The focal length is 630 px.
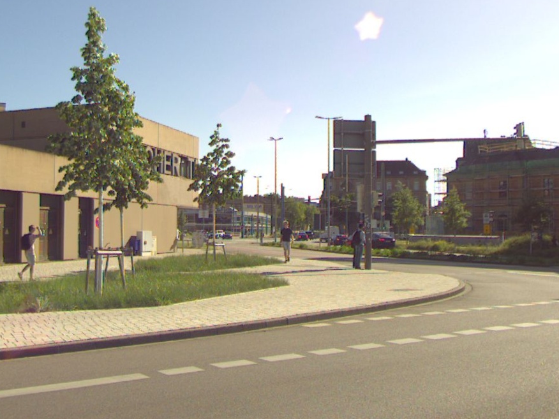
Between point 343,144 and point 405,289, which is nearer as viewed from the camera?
point 405,289

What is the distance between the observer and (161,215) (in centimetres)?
3763

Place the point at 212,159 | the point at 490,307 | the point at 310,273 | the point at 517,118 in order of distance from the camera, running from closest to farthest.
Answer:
the point at 490,307
the point at 310,273
the point at 212,159
the point at 517,118

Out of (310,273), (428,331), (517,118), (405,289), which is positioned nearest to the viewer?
(428,331)

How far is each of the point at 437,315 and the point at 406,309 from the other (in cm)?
89

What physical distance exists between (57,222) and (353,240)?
12.9m

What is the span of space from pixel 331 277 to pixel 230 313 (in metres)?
9.34

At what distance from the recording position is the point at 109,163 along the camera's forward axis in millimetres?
12738

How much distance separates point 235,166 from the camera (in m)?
26.9

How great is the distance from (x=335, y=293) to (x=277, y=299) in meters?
1.65

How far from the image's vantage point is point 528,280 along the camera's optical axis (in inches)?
759

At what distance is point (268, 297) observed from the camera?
12812 millimetres

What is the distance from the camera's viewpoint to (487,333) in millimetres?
9088

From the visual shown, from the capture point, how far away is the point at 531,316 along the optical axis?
11016 millimetres

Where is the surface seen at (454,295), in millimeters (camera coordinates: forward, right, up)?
(14650, 3750, -1811)

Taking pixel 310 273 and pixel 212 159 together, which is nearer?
pixel 310 273

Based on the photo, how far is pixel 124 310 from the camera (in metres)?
10.3

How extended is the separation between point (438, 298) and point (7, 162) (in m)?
17.3

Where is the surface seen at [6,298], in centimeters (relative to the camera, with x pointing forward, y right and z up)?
(1115, -511, -162)

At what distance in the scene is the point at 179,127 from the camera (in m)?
40.1

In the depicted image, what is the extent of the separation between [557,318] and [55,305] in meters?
8.39

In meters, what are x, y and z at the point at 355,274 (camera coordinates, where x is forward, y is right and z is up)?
(19.92, 2.23, -1.92)

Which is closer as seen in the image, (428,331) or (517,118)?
(428,331)
